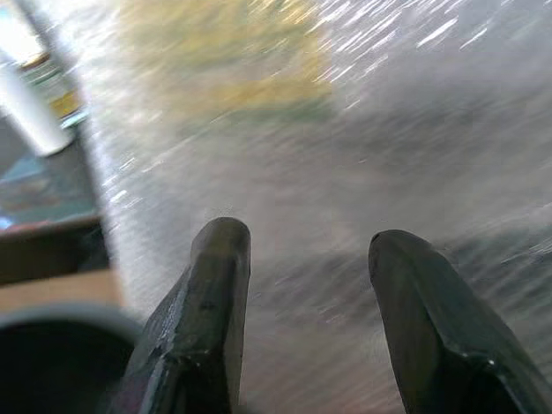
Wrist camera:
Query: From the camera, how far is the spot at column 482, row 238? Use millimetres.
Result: 152
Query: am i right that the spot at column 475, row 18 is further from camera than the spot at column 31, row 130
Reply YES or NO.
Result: NO.
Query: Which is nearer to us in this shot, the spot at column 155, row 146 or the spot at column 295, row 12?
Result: spot at column 295, row 12
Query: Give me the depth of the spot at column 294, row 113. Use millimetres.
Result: 145
